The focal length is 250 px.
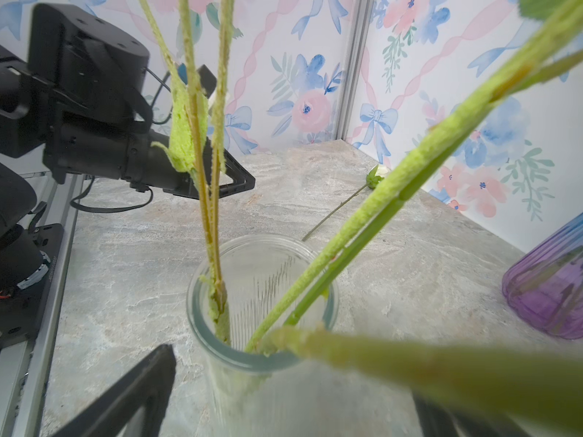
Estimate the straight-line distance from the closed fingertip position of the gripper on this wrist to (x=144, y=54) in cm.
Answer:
24.1

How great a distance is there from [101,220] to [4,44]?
0.321 metres

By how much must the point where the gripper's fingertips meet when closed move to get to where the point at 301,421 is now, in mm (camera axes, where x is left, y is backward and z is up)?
(-11, -144, -135)

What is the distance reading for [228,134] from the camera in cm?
68.2

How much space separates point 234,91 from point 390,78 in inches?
16.36

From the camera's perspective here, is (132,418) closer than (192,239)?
Yes

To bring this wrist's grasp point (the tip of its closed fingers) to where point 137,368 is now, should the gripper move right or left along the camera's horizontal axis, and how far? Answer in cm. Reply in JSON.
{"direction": "left", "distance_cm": 4.8}

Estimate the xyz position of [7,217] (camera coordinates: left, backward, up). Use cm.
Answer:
(30.6, -26.3, 0.1)

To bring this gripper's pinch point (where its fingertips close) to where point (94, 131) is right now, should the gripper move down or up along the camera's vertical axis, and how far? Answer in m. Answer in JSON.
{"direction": "up", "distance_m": 0.124}

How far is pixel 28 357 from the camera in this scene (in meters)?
0.265

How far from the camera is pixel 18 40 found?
1.366 ft

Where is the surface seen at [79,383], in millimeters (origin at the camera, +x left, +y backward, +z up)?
(216, -249, -158)

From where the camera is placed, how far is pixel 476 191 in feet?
1.740

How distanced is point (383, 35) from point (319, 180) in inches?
16.06

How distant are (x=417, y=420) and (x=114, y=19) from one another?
28.94 inches

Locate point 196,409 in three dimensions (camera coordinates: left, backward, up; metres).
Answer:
(0.092, -0.239, -0.175)

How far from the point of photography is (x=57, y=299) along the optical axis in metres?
0.315

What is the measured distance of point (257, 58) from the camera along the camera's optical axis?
61.1 cm

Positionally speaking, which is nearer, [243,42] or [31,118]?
[31,118]

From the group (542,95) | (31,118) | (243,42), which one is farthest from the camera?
(243,42)

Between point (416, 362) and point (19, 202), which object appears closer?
point (416, 362)

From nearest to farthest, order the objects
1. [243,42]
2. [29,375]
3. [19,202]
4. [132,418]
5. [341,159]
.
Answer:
[132,418] < [29,375] < [19,202] < [243,42] < [341,159]

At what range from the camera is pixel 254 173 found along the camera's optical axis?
0.604 meters

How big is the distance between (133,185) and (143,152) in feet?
0.134

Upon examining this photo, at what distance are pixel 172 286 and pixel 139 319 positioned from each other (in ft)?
0.175

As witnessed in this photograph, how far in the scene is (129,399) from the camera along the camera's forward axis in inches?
2.71

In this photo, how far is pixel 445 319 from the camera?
33.5 centimetres
